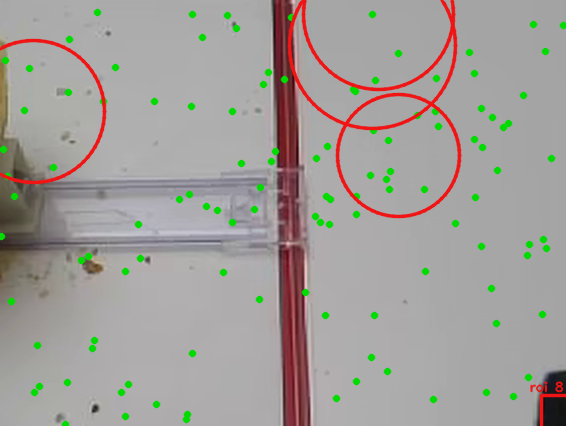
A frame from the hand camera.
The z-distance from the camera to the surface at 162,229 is 0.404 m.
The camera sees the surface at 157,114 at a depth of 0.441 m.
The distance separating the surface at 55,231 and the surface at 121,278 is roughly 0.038 m.
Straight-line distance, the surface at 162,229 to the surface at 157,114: 0.065 m.
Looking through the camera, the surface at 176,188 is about 0.416 m away.
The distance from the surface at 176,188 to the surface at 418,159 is 0.108 m.
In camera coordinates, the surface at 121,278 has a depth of 0.390 m.
